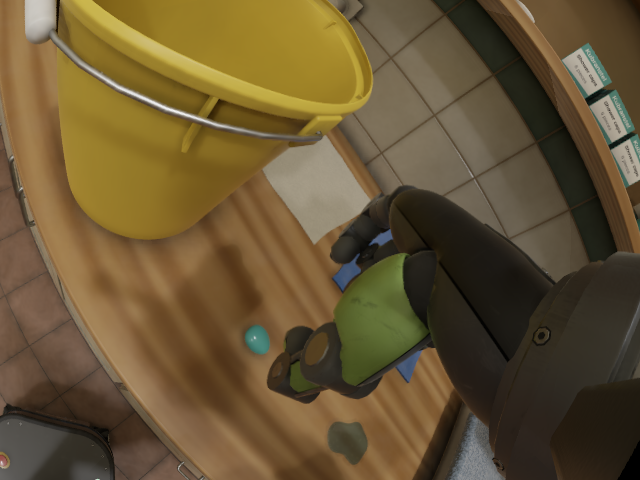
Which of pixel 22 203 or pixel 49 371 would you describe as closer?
pixel 22 203

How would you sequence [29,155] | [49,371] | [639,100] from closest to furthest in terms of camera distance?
[29,155], [639,100], [49,371]

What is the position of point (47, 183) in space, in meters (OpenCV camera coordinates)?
(-0.309, -0.064, 0.265)

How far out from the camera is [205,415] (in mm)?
293

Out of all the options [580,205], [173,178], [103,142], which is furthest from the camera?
[580,205]

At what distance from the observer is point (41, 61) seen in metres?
0.29

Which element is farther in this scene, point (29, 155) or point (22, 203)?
point (22, 203)

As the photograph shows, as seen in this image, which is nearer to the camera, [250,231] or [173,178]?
[173,178]

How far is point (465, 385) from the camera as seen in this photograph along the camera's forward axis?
6.4cm

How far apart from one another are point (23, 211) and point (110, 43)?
0.44 metres

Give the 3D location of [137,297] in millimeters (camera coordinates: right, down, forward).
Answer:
(-195, 62, 300)

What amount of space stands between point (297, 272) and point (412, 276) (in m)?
0.38

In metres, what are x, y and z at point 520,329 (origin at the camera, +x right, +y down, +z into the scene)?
(0.041, 0.018, 0.055)

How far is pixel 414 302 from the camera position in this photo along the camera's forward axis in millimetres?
85

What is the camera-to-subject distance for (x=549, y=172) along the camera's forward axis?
0.49 m

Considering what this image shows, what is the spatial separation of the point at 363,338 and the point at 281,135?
0.12 m

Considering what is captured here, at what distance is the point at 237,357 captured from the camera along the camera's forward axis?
348 millimetres

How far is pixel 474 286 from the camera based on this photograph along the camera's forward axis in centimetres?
6.8

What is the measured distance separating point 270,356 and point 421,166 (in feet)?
1.61

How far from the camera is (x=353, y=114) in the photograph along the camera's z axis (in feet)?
2.23

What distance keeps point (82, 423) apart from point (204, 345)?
2.742 feet

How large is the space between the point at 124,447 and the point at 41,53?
1156 mm

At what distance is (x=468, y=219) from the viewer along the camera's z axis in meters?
0.09
